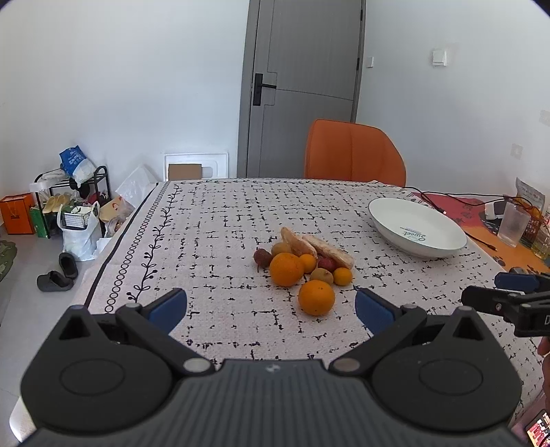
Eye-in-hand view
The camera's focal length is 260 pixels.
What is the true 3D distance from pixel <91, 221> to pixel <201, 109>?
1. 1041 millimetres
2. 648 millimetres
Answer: 1
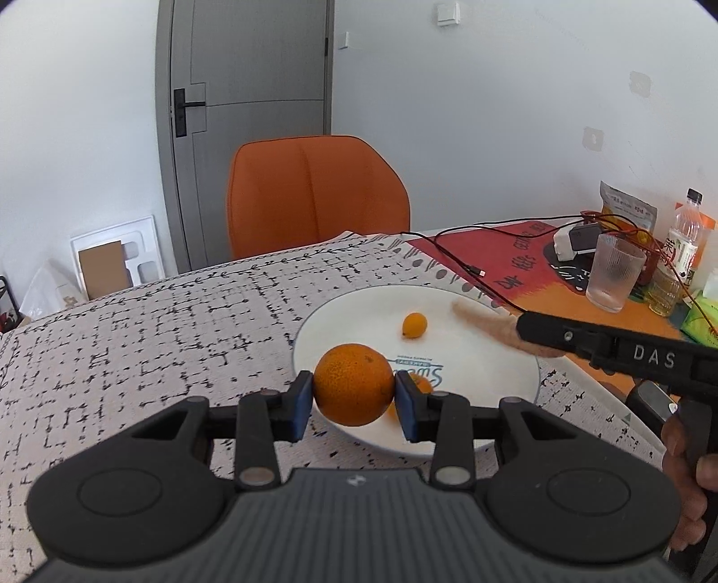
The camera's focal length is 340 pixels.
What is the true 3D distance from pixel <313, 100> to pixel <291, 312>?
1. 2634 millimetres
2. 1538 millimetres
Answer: 2
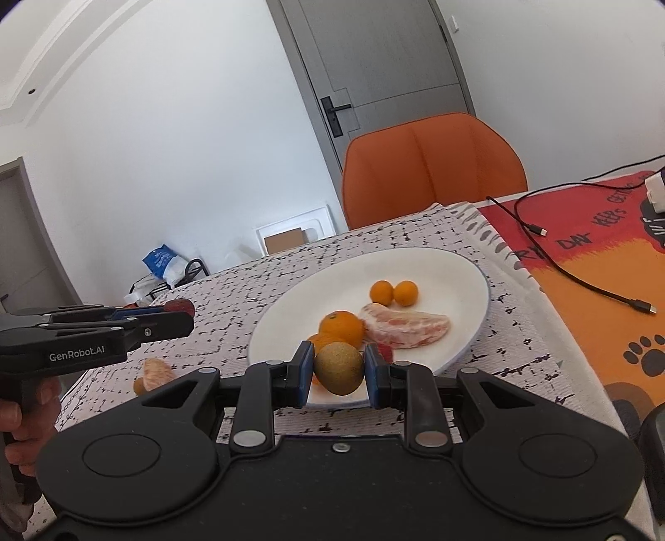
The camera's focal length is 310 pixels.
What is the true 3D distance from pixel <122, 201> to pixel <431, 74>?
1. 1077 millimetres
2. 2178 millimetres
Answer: 2
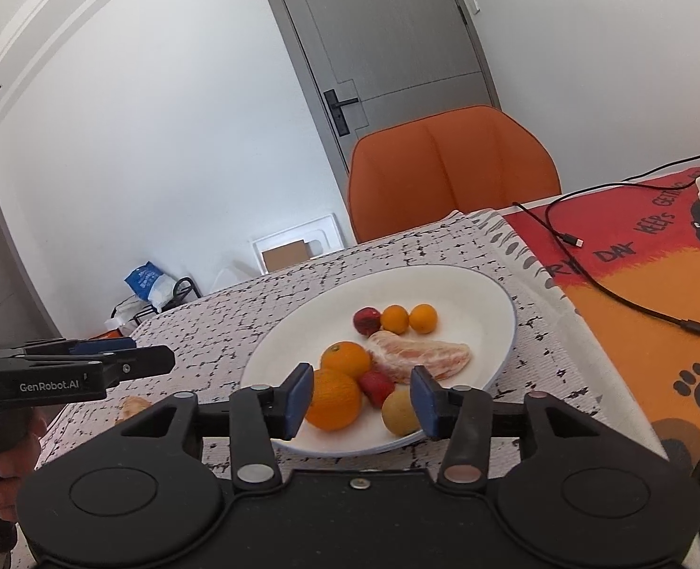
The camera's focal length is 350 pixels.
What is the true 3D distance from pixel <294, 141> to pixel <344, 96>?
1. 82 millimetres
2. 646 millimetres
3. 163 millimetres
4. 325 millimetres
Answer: 4
